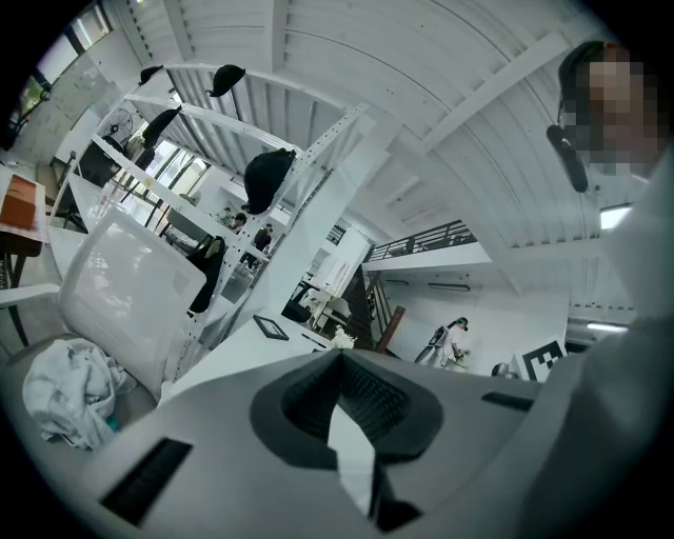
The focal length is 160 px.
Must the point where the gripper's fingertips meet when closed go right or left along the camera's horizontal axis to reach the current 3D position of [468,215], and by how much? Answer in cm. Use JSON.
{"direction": "right", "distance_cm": 159.8}

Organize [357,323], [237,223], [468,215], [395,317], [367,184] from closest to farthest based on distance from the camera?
[468,215] → [237,223] → [395,317] → [357,323] → [367,184]

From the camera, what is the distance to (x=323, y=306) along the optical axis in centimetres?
270.1

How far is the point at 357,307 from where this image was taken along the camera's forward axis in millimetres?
4312

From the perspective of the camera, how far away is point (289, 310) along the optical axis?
132.4 centimetres

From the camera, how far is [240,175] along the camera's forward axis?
996 millimetres

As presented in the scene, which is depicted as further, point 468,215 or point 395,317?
point 395,317

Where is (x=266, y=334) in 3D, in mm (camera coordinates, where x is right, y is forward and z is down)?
(-263, 546, 240)

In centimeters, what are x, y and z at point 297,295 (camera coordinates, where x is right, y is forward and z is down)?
(-45.1, 177.5, 28.3)

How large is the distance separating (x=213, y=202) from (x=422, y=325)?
7.739 metres

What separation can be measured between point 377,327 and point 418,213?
3523mm

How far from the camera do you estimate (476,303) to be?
2767 millimetres

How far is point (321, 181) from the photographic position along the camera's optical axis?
1.110 meters

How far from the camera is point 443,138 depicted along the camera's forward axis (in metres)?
1.032

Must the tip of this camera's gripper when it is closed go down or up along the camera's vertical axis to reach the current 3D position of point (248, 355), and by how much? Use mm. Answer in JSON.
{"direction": "down", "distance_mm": 179}

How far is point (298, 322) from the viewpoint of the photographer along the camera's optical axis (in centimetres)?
136.5

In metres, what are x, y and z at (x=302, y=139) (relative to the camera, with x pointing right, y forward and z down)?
(-0.245, 0.937, -0.949)

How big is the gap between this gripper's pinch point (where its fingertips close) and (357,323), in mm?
4129

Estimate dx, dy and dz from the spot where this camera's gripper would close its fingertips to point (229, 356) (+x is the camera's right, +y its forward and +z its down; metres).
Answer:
(-0.272, 0.207, 0.157)

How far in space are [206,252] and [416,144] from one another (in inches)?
76.71

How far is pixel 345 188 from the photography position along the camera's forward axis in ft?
3.449

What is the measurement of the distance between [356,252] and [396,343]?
113.13 inches

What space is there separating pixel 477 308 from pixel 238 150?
14.329 feet

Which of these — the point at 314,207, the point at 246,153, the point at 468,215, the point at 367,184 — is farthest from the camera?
the point at 367,184

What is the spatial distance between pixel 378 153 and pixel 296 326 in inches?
57.71

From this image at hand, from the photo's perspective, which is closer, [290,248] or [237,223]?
[290,248]

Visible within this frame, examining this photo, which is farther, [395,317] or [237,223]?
[395,317]
